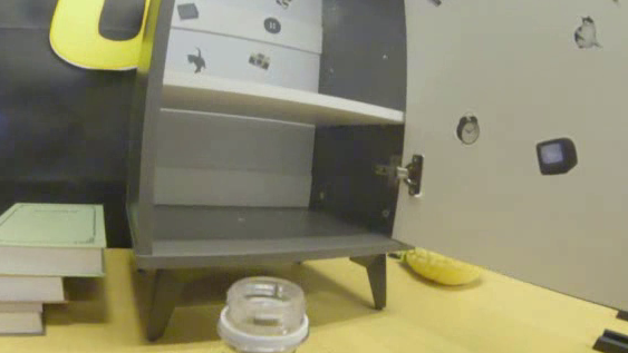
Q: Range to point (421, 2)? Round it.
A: 49 centimetres
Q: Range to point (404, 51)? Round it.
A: 54 centimetres
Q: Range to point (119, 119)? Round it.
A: 69 centimetres
